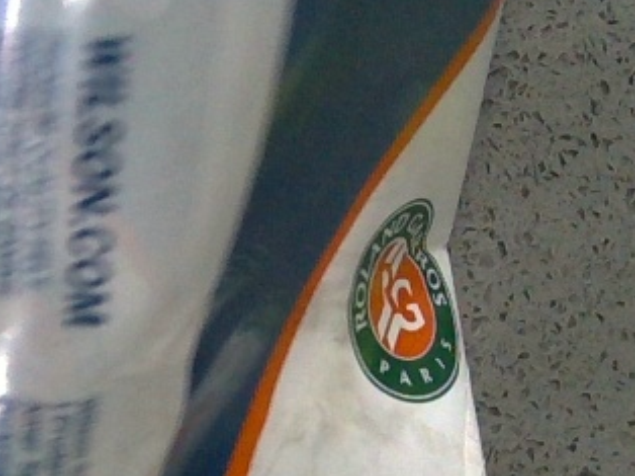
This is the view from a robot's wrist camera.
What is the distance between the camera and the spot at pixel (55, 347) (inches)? About 2.1 inches from the camera.
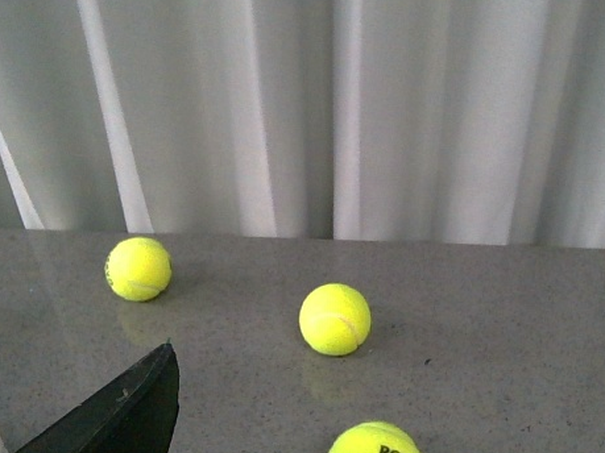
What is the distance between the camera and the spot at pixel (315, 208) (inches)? About 28.3 inches from the camera.
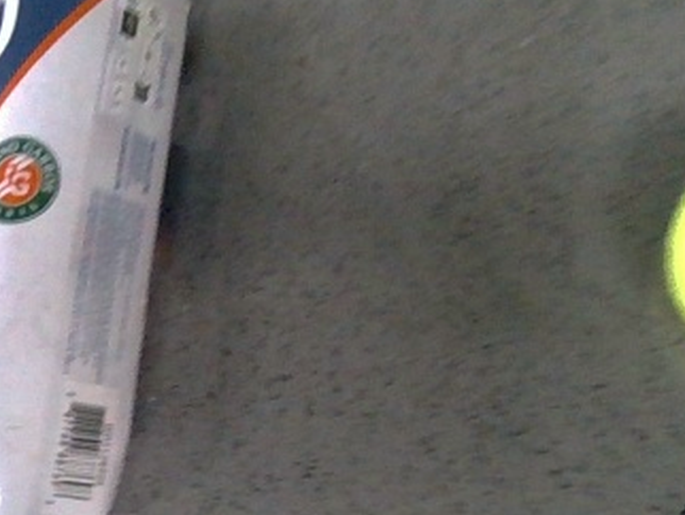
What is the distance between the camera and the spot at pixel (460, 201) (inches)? About 12.3 inches from the camera.
